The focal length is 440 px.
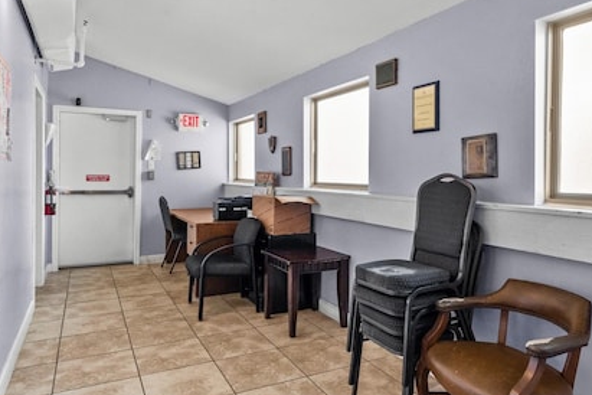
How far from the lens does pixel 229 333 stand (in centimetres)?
349

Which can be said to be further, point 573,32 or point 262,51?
point 262,51

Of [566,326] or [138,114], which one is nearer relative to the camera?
[566,326]

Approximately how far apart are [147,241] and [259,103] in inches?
97.6

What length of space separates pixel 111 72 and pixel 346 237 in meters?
4.05

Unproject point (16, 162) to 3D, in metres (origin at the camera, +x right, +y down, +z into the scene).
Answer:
(-1.90, -0.25, 3.05)

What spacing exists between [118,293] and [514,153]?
4.03 metres

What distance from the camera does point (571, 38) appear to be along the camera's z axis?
2.08 m

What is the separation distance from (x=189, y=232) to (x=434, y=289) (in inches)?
124

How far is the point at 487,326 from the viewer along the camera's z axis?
96.8 inches

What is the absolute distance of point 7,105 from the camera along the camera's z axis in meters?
2.57

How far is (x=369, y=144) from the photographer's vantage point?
341 cm

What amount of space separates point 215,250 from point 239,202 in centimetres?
69

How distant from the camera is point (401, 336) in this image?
2155mm

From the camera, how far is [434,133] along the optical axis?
2.76 m

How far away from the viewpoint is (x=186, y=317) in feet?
12.7

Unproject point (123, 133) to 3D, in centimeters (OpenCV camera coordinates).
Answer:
(-232, -88, 593)

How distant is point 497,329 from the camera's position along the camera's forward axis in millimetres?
2393

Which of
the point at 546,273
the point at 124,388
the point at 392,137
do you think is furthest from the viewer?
the point at 392,137

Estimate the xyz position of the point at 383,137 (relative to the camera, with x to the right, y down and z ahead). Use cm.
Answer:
(67, -46, 324)

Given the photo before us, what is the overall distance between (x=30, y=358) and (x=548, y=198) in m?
3.38

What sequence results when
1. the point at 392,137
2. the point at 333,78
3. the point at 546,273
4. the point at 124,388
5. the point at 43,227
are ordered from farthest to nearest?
the point at 43,227, the point at 333,78, the point at 392,137, the point at 124,388, the point at 546,273

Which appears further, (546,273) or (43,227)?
(43,227)
